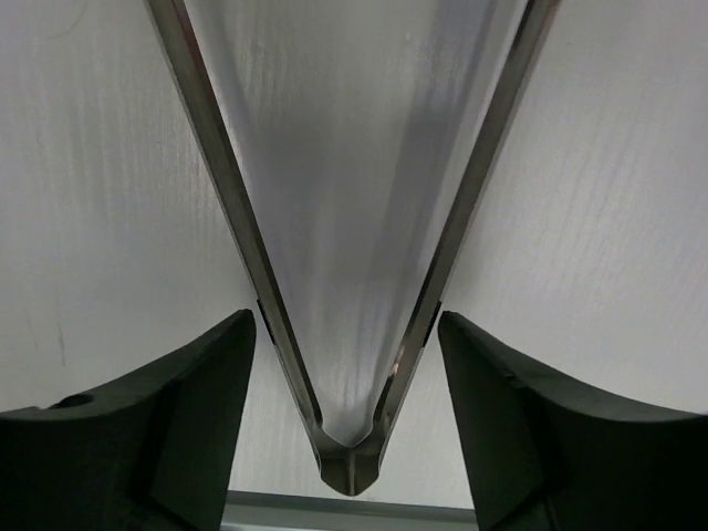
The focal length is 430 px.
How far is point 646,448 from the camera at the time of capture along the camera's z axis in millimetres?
48

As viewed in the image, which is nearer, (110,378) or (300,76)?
(300,76)

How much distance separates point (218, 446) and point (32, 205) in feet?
0.327

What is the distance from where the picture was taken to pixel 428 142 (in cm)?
13.2

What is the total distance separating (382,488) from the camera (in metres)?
0.200

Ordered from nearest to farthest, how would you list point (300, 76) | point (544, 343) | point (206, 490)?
1. point (206, 490)
2. point (300, 76)
3. point (544, 343)

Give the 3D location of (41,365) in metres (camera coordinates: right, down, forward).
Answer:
(-0.122, 0.037, 0.165)

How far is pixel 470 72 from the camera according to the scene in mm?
124

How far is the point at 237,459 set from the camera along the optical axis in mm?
189

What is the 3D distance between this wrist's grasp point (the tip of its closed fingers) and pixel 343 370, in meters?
0.028

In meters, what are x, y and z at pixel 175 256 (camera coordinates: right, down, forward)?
(-0.061, -0.005, 0.146)

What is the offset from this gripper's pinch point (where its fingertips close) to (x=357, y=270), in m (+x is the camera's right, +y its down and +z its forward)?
(0.003, -0.019, 0.001)

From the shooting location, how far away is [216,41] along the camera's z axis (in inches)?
4.67

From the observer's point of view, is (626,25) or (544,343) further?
(544,343)

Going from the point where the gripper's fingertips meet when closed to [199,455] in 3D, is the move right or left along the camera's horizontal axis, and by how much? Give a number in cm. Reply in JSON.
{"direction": "left", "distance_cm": 3.3}

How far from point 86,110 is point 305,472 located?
0.542 ft

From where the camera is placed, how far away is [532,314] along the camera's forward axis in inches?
6.30

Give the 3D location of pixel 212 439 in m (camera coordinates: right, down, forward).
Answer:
(-0.035, 0.042, 0.106)

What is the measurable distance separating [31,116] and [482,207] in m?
0.141

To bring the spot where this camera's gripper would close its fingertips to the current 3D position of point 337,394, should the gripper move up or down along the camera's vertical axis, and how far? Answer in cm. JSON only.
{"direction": "down", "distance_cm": 3.1}

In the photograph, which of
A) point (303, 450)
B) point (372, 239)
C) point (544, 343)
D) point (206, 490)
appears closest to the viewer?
point (206, 490)

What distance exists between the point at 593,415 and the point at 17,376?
199mm

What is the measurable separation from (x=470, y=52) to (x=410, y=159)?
34 millimetres

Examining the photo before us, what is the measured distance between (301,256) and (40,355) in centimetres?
11.0

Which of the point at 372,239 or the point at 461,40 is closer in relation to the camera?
the point at 461,40

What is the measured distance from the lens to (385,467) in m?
0.194

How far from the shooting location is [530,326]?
16.2cm
